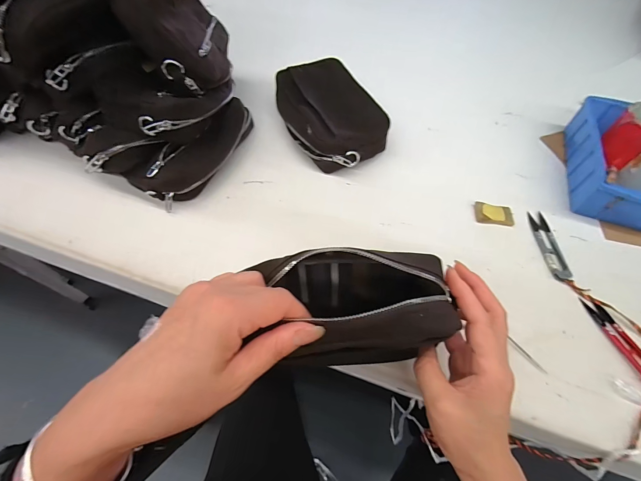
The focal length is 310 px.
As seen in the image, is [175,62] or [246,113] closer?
[175,62]

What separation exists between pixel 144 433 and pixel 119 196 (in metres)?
0.373

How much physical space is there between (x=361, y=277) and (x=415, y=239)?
16.9 cm

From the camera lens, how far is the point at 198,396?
164 mm

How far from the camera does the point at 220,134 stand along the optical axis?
0.447m

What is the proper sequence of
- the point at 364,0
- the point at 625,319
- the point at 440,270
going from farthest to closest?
1. the point at 364,0
2. the point at 625,319
3. the point at 440,270

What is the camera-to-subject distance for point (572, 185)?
433mm

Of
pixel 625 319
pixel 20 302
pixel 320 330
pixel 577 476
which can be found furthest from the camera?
pixel 20 302

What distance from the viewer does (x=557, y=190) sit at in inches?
17.52

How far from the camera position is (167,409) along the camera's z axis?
0.516 feet

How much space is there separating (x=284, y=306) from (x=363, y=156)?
309 mm

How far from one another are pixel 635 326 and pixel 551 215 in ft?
0.516

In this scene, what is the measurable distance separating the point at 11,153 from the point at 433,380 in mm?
666

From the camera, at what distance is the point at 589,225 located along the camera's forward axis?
1.368 ft

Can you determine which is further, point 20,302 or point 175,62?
point 20,302

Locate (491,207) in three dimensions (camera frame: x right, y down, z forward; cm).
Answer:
(23.2, -4.5, 41.7)

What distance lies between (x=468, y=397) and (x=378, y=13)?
120.0cm

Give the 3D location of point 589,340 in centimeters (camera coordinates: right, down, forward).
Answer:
(28.9, 10.7, 33.0)

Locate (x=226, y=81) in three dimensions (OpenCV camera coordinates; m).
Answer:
(-0.138, -0.234, 0.451)

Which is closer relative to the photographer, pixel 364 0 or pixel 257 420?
pixel 257 420

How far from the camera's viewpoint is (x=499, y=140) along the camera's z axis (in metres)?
0.494

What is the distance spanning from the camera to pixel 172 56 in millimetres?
352

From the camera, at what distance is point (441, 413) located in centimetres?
22.6
